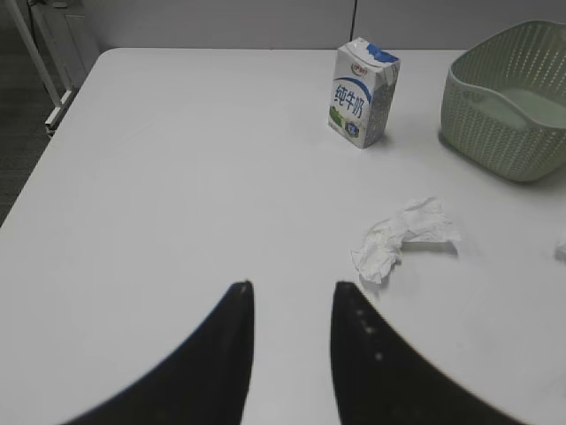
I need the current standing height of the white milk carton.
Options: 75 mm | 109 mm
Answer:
109 mm
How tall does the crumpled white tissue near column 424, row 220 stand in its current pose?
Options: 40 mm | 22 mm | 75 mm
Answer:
22 mm
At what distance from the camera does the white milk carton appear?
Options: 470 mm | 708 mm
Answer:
470 mm
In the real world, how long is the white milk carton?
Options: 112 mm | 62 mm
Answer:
112 mm
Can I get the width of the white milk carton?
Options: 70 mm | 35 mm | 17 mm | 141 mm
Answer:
70 mm
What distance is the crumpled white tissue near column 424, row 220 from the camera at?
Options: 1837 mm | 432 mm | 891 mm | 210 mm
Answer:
432 mm
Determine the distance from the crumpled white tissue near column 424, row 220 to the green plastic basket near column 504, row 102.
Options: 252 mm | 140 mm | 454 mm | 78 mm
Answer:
140 mm
